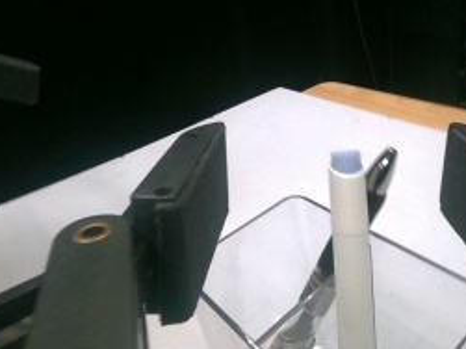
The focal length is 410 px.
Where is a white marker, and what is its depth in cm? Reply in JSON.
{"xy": [351, 257], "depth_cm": 12.3}
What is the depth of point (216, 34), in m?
1.16
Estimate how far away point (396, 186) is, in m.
0.35
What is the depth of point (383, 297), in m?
0.16
